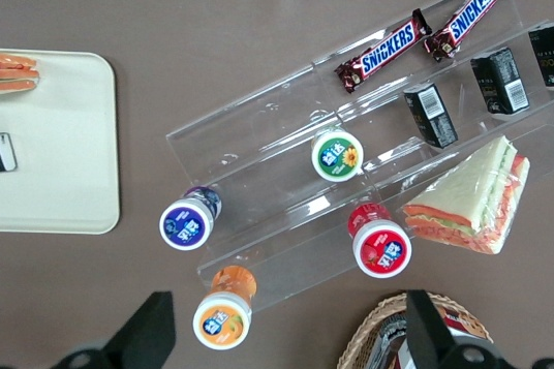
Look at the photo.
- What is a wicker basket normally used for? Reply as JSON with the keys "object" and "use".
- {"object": "wicker basket", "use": "holding or carrying items"}
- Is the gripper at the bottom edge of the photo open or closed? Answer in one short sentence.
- The gripper is open.
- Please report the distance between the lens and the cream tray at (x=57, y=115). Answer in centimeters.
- Its depth is about 57.5 cm.
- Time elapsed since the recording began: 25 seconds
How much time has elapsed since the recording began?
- 25 seconds
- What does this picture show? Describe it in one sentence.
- A robot gripper's view of a brown-grey surface with a clear plastic tiered rack holding snack bars, small black boxes, round-lidded containers and a wrapped sandwich, beside a pale tray and a wicker basket.
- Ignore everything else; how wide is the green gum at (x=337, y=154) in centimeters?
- 5.6 cm, roughly.
